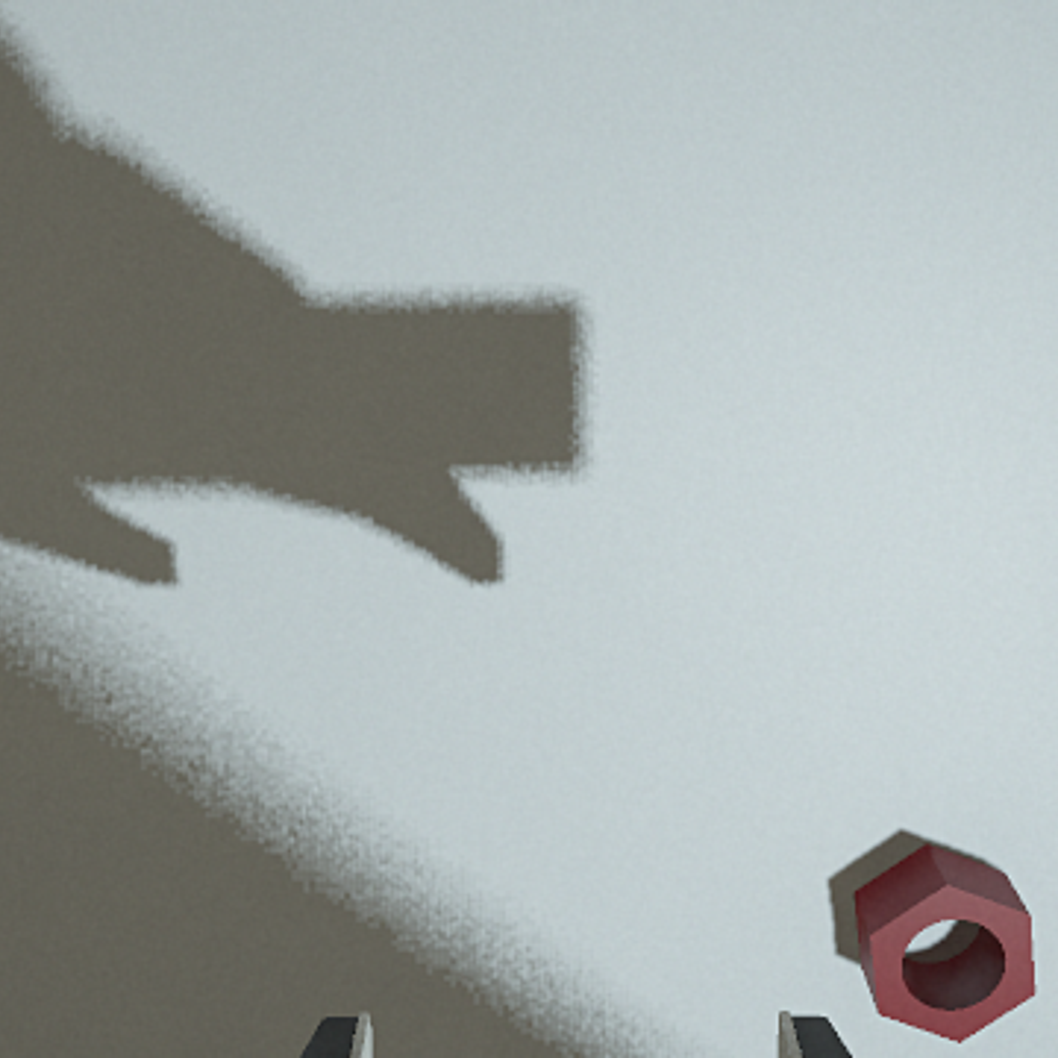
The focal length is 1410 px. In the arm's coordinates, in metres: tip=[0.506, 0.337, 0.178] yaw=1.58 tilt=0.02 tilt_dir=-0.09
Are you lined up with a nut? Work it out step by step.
Nut: pixel (956, 980)
Where the gripper would land: (567, 697)
Offset right in the image ≈ 0.065 m
Offset up in the image ≈ -0.050 m
Image right, in the arm's axes = (cos(yaw), sin(yaw)) = (cos(1.58), sin(1.58)) = (-0.009, 1.000)
Image up, in the arm's axes = (-sin(yaw), cos(yaw)) = (-1.000, -0.009)
Move = offset right × image right + offset up × image up = 0.065 × (-0.009, 1.000) + (-0.050) × (-1.000, -0.009) = (0.049, 0.065) m
Target = tip + move = (0.506, 0.337) + (0.049, 0.065) = (0.555, 0.402) m
Distance to move = √(0.049² + 0.065²) = 0.081 m
Lined up (within 0.02 m)? 0.081 ≥ 0.02, so no
